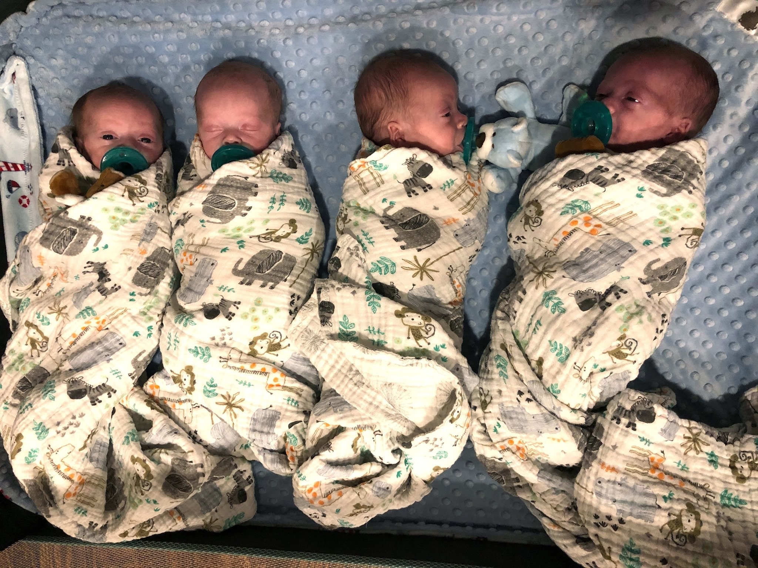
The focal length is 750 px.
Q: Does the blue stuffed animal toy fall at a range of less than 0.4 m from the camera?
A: No.
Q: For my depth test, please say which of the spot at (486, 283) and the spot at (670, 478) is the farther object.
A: spot at (486, 283)
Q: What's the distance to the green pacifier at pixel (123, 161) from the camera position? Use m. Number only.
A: 0.710
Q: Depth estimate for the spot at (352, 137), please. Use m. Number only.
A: 0.734
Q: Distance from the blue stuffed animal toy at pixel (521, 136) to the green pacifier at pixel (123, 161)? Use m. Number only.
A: 0.372
